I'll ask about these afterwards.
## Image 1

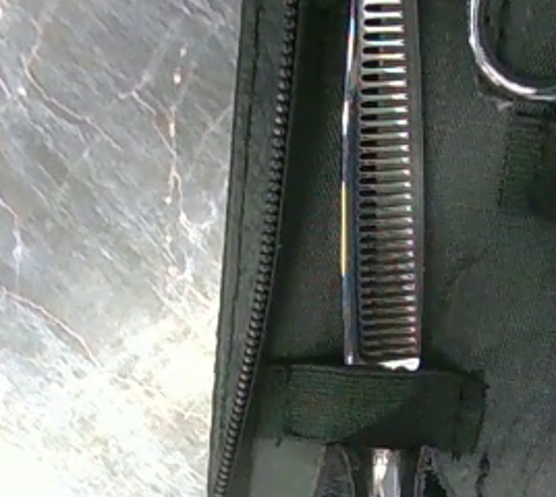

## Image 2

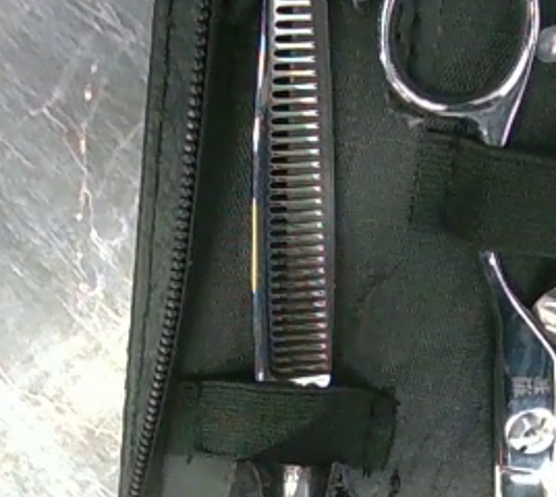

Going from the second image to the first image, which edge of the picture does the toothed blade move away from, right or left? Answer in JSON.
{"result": "left"}

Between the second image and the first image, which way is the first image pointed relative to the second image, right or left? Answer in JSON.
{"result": "left"}

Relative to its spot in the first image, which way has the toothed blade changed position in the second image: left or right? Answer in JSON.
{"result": "left"}

